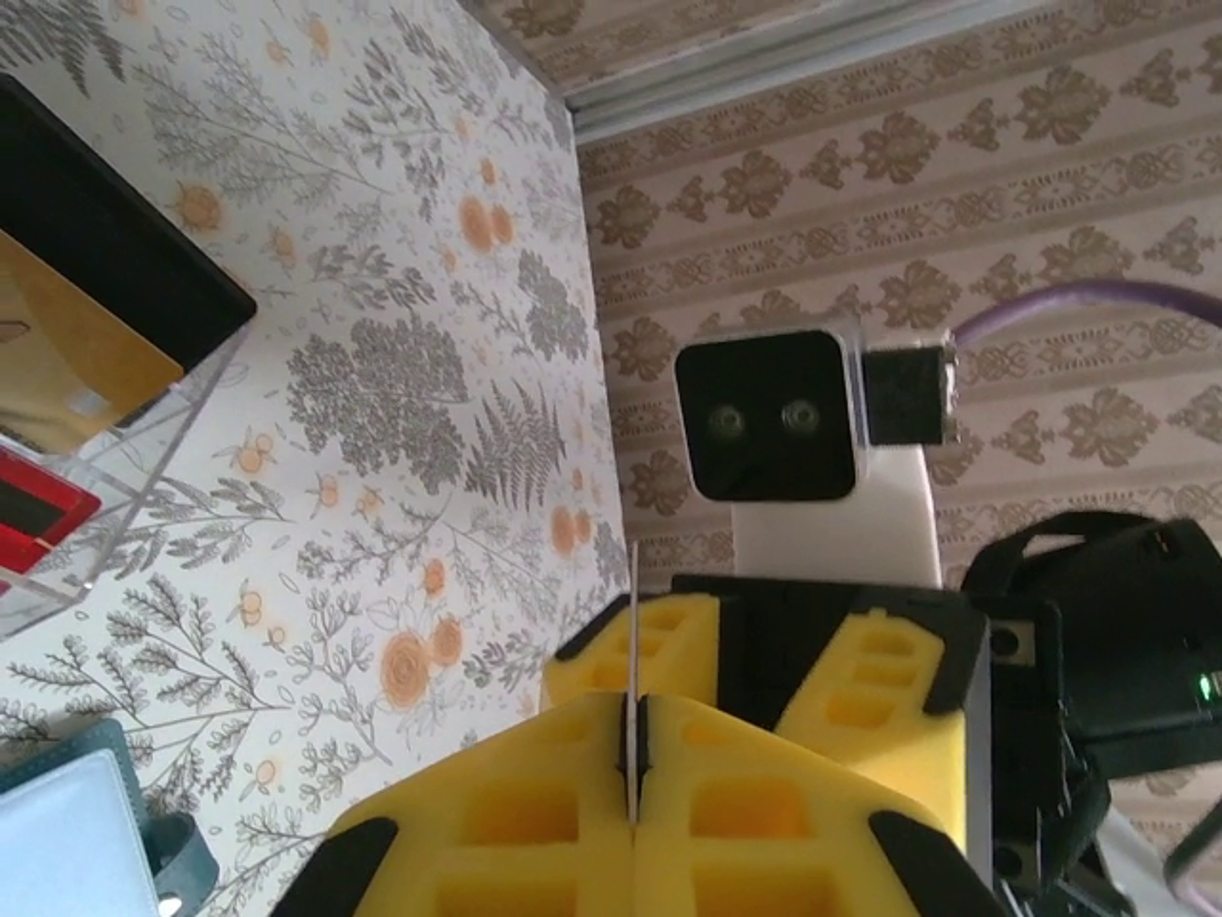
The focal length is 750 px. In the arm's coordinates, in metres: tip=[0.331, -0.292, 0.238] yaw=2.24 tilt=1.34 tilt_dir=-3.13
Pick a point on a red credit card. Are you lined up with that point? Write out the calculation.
Red credit card: at (44, 507)
Spot straight below the gripper: left of the image
Offset right in the image ≈ 0.022 m
Offset up in the image ≈ 0.064 m
Image right, in the arm's axes = (cos(yaw), sin(yaw)) = (cos(2.24), sin(2.24)) = (-0.620, 0.784)
Image up, in the arm's axes = (-sin(yaw), cos(yaw)) = (-0.784, -0.620)
Move = offset right × image right + offset up × image up = 0.022 × (-0.620, 0.784) + 0.064 × (-0.784, -0.620) = (-0.064, -0.022) m
New position = tip + move = (0.331, -0.292) + (-0.064, -0.022) = (0.267, -0.314) m
Distance to move = √((-0.064)² + (-0.022)²) = 0.068 m
Lined up (within 0.02 m)? 0.068 ≥ 0.02, so no
